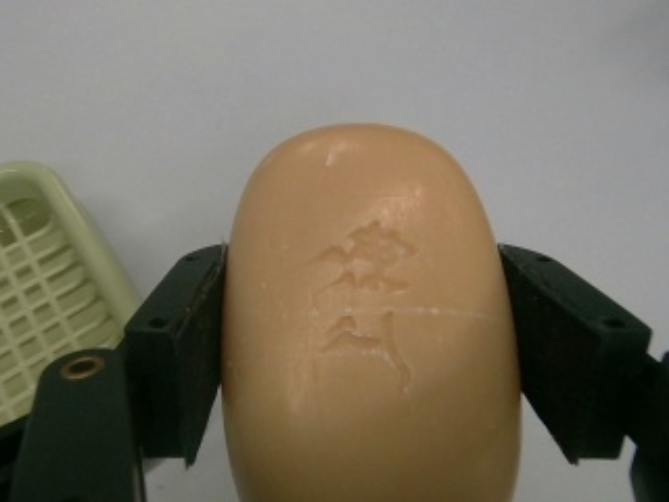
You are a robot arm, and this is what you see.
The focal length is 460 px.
Prompt: Distance from camera to the spot at (53, 139) minus distance to the spot at (383, 362): what is it?
(A) 0.15 metres
(B) 0.34 metres
Response: (A) 0.15 metres

Prompt: Distance from camera to the spot at (458, 93) minus distance to the spot at (659, 446): what is it?
(A) 0.19 metres
(B) 0.69 metres
(C) 1.32 metres
(D) 0.37 metres
Response: (A) 0.19 metres

Prompt: Distance from camera to the spot at (667, 143) minus distance to the spot at (446, 408): what is it?
(A) 0.08 metres
(B) 0.18 metres
Response: (B) 0.18 metres

Prompt: How far into the scene is the spot at (185, 356), counting from the camera?
(A) 0.04 metres
(B) 0.07 metres
Response: (B) 0.07 metres

Prompt: How far do you reckon the spot at (185, 356) is from the spot at (446, 408)?
(A) 0.07 metres
(B) 0.04 metres
(C) 0.14 metres
Response: (B) 0.04 metres

